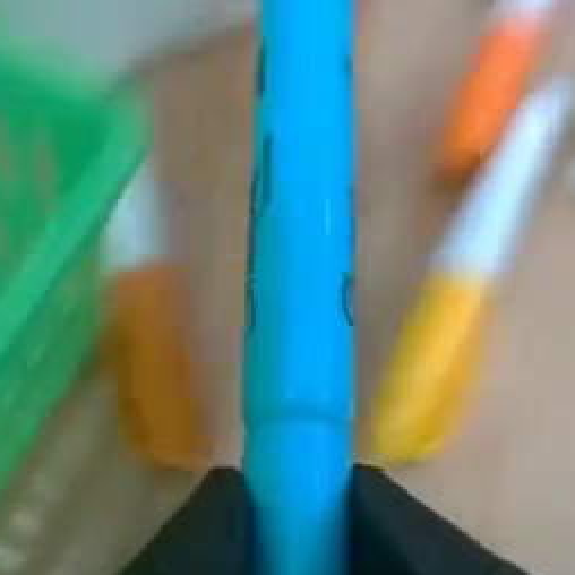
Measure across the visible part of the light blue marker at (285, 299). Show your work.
Physical size ≈ 1.5 cm
Edges: (248, 299), (352, 300)
Size in the image = sqrt((352 - 248)^2 + (300 - 299)^2) = 104 px
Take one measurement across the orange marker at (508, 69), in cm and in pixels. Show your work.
Physical size ≈ 1.3 cm
Edges: (475, 55), (529, 79)
Size in the image = sqrt((529 - 475)^2 + (79 - 55)^2) = 59 px
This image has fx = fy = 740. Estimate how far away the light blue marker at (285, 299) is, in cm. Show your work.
Depth = focal length * physical size / size in the image = 740 * 1.5 / 104 = 10.7 cm
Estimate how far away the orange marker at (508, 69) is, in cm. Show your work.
Depth = focal length * physical size / size in the image = 740 * 1.3 / 59 = 16.3 cm
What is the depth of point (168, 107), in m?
0.16
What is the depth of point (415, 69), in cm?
16.6
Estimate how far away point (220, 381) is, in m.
0.14
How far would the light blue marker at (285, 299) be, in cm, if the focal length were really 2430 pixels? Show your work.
Depth = focal length * physical size / size in the image = 2430 * 1.5 / 104 = 35.0 cm
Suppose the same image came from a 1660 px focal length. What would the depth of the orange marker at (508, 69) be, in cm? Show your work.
Depth = focal length * physical size / size in the image = 1660 * 1.3 / 59 = 36.6 cm
